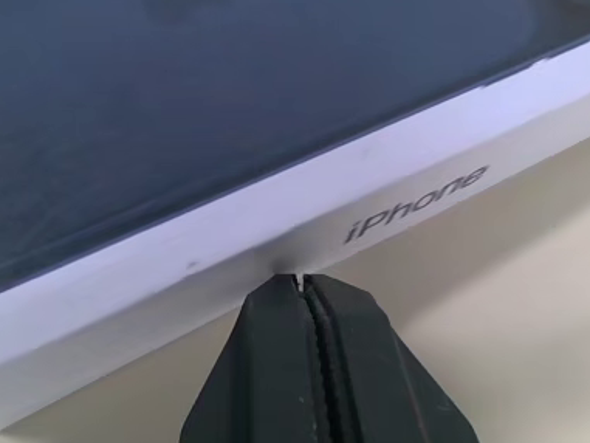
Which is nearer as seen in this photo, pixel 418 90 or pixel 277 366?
pixel 277 366

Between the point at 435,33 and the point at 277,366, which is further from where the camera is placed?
the point at 435,33

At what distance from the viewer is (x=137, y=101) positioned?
89 millimetres

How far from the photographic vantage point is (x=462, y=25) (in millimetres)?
104

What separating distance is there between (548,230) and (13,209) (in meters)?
0.109

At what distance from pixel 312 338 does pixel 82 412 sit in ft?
0.180

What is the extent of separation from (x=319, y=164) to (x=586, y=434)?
8.0 cm

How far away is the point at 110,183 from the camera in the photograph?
83 mm

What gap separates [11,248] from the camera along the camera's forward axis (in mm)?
78

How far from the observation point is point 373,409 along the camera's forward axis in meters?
0.064

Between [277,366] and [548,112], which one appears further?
[548,112]

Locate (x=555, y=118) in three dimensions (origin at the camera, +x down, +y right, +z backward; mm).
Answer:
(-17, 43, -105)

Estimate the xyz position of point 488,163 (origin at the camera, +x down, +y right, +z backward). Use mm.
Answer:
(-10, 32, -106)

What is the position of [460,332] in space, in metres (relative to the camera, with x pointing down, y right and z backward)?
(0.023, 0.033, -0.126)

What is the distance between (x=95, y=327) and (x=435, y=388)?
4.4cm

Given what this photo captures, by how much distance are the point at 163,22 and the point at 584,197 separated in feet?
0.330

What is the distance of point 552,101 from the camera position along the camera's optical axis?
102 mm

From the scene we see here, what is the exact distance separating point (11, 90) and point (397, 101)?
5.7 centimetres

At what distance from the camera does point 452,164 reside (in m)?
0.097

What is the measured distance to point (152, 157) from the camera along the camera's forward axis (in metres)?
0.086

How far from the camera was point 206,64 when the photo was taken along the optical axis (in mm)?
93
